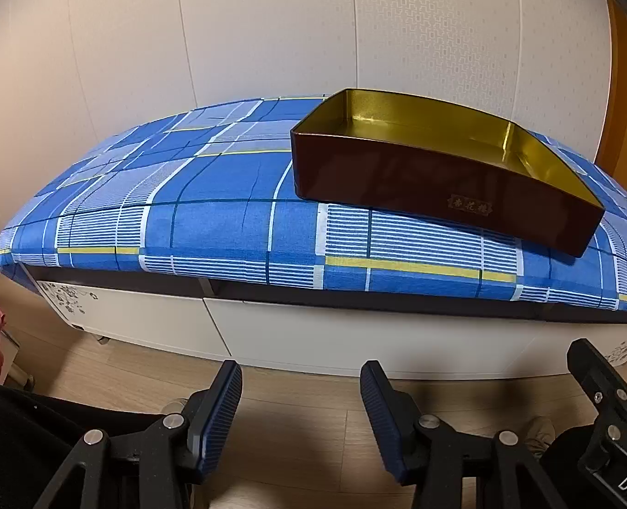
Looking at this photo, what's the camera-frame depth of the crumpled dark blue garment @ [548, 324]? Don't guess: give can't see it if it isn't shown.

can't see it

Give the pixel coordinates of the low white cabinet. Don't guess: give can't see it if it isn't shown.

[353, 338]

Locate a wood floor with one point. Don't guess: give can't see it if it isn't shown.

[307, 430]

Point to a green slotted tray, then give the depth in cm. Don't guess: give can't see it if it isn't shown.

can't see it

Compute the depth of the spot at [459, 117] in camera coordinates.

The spot at [459, 117] is at a depth of 39.2 centimetres.

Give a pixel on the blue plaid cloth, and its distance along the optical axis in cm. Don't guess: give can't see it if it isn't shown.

[215, 191], 25.2 centimetres

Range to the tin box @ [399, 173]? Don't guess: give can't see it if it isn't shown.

Looking through the camera, the tin box @ [399, 173] is about 19.4 centimetres away.

